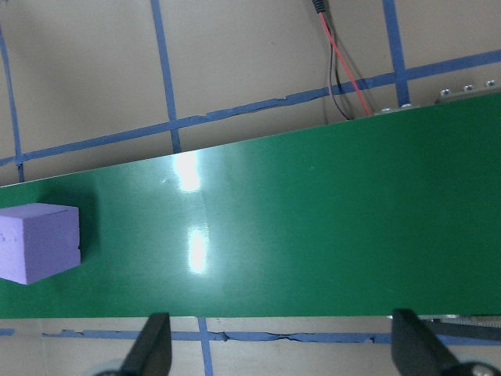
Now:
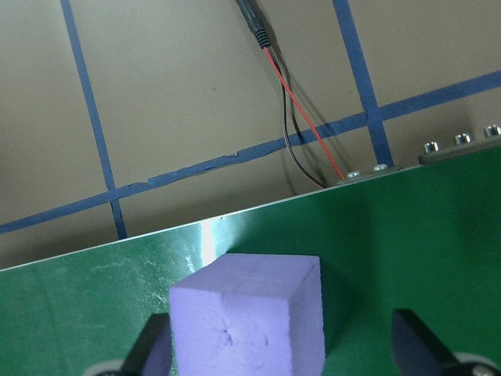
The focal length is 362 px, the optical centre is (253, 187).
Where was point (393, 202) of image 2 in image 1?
[414, 129]
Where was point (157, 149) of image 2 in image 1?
[217, 89]
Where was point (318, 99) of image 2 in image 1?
[358, 59]
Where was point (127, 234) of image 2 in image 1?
hidden
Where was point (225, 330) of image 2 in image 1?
moved
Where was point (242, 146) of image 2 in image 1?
[290, 92]
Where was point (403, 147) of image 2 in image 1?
[421, 102]
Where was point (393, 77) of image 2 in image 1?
[420, 46]
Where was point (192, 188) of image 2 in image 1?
[244, 123]
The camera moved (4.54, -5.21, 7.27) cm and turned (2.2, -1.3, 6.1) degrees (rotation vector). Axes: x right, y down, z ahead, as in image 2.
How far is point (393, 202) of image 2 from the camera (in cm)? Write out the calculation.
Same point in image 1: (414, 129)
Lens distortion: small
Without the rotation = (414, 129) rotated by (-2.2, 1.3, -6.1) degrees = (416, 125)
Disparity in y = 125 − 202 = -77 px
Pixels from centre = 125 − 187 = -62 px
Depth = (focal length × move down − pixels from centre × move ahead) ÷ disparity = (362 × (-5.21) − (-62) × 7.27) ÷ (-77) = (-1886.02 − (-450.74)) ÷ (-77) = -1435.28 ÷ (-77) = 18.6 cm
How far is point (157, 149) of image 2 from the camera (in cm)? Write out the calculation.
Same point in image 1: (217, 89)
Lens distortion: small
Without the rotation = (217, 89) rotated by (-2.2, 1.3, -6.1) degrees = (216, 108)
Disparity in x = 216 − 157 = 59 px
Pixels from centre = 216 − 253 = -37 px
Depth = (focal length × move right − pixels from centre × move ahead) ÷ disparity = (362 × 4.54 − (-37) × 7.27) ÷ 59 = (1643.48 − (-268.99)) ÷ 59 = 1912.47 ÷ 59 = 32.4 cm
